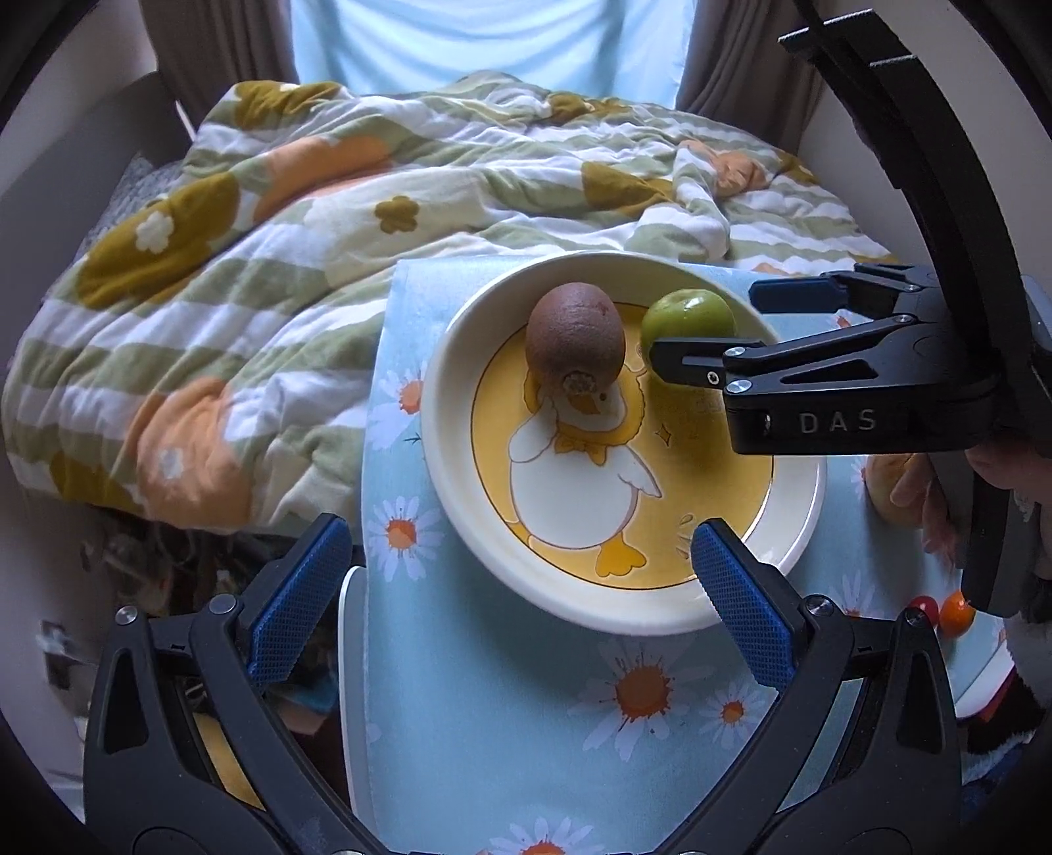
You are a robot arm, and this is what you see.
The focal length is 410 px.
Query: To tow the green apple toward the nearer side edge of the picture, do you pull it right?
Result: yes
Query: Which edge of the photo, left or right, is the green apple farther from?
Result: left
